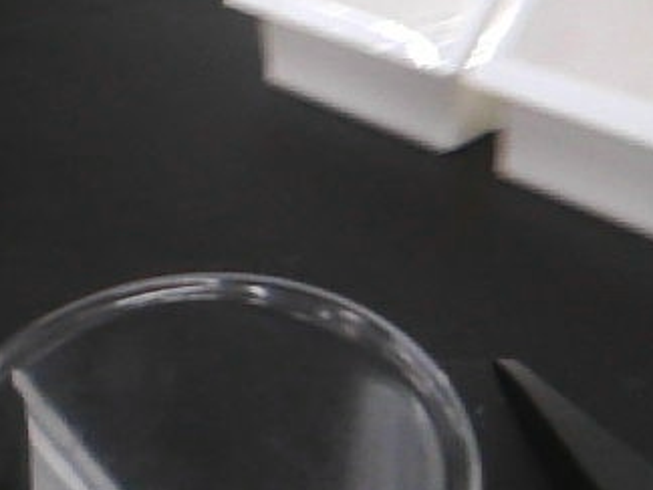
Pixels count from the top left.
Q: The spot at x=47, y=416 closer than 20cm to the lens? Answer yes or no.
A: yes
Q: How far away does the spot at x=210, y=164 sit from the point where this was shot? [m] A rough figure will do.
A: I'd estimate 0.52m.
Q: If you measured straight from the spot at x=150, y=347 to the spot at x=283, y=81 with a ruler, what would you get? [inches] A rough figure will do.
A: Close to 19in.
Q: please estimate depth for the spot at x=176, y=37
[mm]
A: The spot at x=176, y=37 sits about 679mm away.
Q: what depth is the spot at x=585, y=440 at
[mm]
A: It's about 97mm away.
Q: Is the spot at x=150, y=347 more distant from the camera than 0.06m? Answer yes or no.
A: yes
